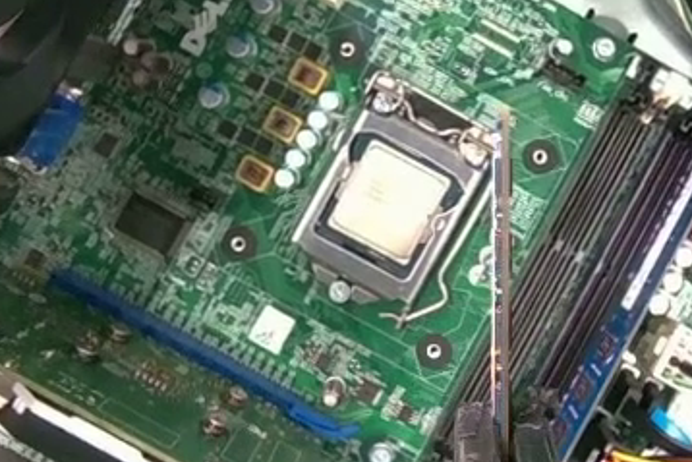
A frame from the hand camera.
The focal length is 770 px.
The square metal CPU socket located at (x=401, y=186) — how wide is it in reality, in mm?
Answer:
Around 46 mm, I'd say.
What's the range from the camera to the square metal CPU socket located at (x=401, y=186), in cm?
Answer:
25.6 cm from the camera.
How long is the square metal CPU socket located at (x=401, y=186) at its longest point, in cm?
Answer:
It comes to about 6.7 cm.
